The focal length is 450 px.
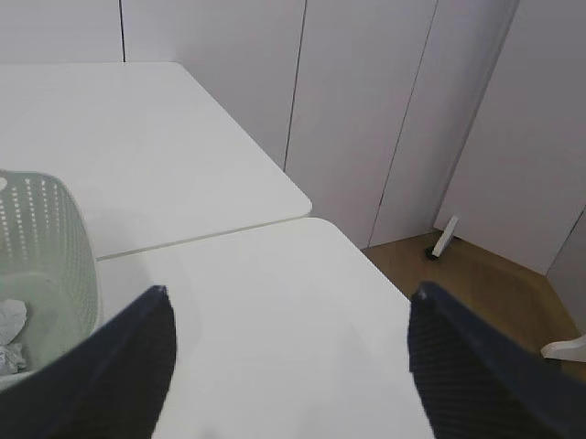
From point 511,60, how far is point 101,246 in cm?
130.4

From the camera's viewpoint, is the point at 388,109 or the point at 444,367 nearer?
the point at 444,367

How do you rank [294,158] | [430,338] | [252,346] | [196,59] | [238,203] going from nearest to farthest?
[430,338] < [252,346] < [238,203] < [196,59] < [294,158]

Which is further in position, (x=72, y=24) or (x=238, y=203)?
(x=72, y=24)

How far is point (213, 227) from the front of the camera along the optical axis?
486mm

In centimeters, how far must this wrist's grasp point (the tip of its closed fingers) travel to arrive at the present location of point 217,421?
22.5

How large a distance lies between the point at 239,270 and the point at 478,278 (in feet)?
4.38

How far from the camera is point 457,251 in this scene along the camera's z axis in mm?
1682

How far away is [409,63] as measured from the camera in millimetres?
1276

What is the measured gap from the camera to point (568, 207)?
4.464ft

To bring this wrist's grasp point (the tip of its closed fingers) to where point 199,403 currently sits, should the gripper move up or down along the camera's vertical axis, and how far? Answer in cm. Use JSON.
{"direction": "down", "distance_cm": 11.4}

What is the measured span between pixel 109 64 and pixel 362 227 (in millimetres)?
995

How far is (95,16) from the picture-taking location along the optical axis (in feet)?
2.80

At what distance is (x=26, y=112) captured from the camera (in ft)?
2.19

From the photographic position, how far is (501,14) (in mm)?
1324

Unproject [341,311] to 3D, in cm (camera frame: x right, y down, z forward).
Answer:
(4.1, 9.8, 40.1)

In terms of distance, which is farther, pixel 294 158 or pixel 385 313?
pixel 294 158

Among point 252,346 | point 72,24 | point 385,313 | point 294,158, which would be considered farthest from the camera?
point 294,158

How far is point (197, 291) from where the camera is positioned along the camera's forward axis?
40.3cm

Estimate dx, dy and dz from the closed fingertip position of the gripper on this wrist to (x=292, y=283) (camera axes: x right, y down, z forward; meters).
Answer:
(-0.001, 0.052, 0.304)

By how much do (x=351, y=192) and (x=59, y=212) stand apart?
3.803ft

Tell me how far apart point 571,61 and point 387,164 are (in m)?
0.57

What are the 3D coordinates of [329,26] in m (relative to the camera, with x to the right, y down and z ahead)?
(0.083, -0.426, 1.098)

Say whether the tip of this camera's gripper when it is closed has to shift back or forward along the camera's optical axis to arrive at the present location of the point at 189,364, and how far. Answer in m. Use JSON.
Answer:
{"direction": "forward", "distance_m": 0.217}

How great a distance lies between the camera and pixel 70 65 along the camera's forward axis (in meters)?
0.86

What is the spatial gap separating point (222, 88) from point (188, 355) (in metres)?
0.81

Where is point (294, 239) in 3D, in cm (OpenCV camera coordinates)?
(-0.1, 4.0, 48.5)
